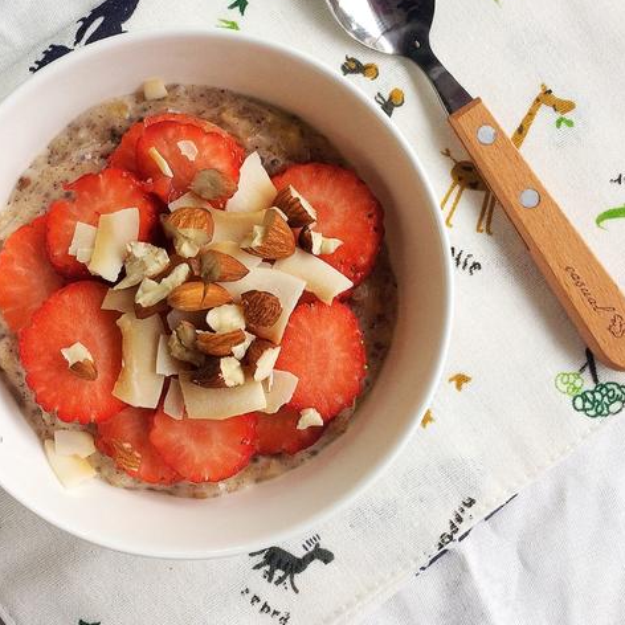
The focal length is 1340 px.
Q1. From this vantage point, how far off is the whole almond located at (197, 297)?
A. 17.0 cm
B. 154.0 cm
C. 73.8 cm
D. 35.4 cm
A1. D

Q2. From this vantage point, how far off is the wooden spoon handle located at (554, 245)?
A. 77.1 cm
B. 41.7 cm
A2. B

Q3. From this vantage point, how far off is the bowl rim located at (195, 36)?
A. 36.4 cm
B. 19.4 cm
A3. A

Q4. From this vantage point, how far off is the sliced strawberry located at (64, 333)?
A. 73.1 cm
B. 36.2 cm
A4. B

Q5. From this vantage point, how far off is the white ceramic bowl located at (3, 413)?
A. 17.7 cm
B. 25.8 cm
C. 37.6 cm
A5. C

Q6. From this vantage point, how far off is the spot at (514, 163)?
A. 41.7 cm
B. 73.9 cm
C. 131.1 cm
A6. A

